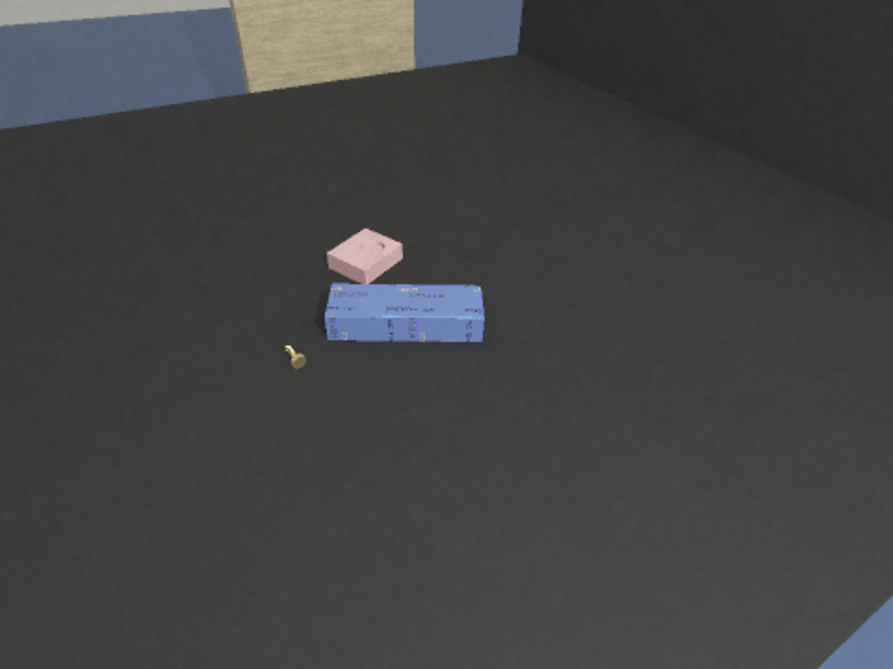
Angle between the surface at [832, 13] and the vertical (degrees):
0°
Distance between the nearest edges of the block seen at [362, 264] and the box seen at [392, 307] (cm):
4cm
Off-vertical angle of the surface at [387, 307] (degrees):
88°
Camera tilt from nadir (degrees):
47°
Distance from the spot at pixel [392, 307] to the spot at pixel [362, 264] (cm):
10cm
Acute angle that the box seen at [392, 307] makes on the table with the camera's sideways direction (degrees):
1°
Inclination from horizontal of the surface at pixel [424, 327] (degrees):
89°
